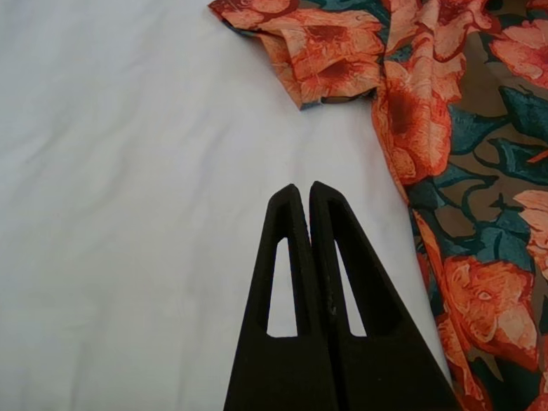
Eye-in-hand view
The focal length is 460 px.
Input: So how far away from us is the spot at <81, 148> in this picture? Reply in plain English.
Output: Close to 36.3 cm.
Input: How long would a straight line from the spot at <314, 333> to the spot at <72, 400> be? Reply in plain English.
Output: My estimate is 25.2 cm.
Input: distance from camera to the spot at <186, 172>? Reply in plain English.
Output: Depth: 34.6 cm.
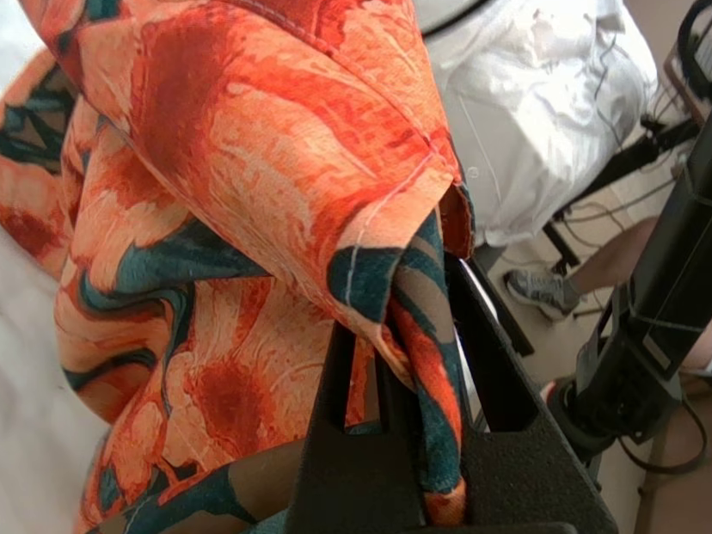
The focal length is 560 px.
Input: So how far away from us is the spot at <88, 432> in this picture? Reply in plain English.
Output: Close to 36.5 cm.
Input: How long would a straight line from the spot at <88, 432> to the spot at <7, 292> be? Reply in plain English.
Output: My estimate is 11.1 cm.
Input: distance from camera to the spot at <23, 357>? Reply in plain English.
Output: Depth: 37.1 cm.
